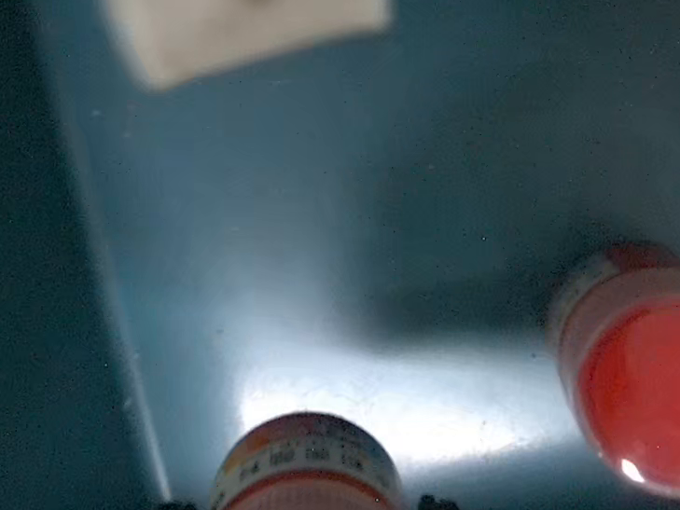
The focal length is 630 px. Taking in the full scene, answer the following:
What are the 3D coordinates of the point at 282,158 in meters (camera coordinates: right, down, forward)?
(-0.014, -0.022, 0.147)

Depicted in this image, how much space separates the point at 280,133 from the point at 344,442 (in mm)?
73

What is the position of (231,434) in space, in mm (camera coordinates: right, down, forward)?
(-28, 41, 163)

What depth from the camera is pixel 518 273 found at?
5.65 inches

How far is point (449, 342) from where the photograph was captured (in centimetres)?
14.9

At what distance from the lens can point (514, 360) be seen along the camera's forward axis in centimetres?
14.8

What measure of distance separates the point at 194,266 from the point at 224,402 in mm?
33

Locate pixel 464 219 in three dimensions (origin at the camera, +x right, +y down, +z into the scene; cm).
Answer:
(2.7, -0.8, 14.3)

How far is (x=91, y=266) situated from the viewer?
6.21 inches

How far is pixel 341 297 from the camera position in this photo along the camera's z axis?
151 mm

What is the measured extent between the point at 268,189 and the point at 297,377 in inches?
1.71

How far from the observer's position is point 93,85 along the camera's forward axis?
0.495ft

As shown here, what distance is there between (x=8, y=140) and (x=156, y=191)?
0.036 metres

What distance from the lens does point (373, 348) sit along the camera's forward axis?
0.500ft

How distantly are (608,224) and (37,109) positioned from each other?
135 millimetres

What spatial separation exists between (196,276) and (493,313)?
0.234 ft

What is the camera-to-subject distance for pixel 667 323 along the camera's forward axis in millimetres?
111

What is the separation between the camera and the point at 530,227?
141 mm
